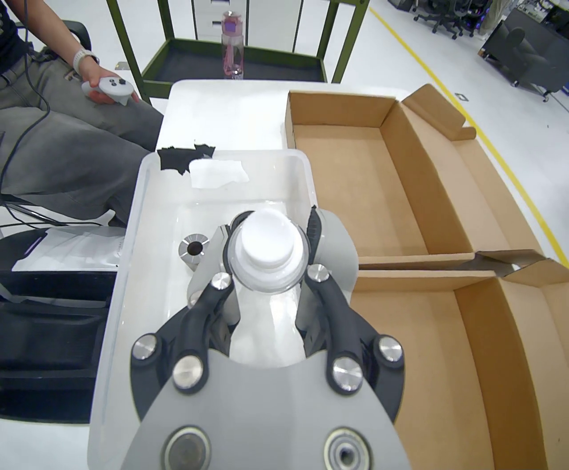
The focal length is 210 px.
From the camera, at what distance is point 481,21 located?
252.5cm

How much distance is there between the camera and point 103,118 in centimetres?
50.1

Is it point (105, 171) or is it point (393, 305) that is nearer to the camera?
point (393, 305)

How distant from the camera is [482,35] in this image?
2.71 meters

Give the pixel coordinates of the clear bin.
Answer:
(134, 214)

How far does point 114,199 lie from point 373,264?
1.803 feet

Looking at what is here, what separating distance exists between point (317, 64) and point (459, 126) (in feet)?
2.22

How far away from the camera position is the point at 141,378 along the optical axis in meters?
0.06

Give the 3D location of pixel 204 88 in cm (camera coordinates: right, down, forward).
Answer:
(-16.7, -31.1, 46.7)

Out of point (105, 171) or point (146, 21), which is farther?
point (146, 21)

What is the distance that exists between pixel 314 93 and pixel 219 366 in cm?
43.0

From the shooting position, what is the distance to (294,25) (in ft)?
4.78

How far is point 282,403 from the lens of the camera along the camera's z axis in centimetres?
5.2

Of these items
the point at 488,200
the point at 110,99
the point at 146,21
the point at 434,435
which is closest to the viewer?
the point at 434,435

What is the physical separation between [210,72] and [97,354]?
3.274 feet

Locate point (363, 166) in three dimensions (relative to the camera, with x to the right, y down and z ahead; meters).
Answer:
(0.160, -0.113, 0.392)

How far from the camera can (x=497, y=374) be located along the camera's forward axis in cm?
22.5

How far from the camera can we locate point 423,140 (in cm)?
34.9
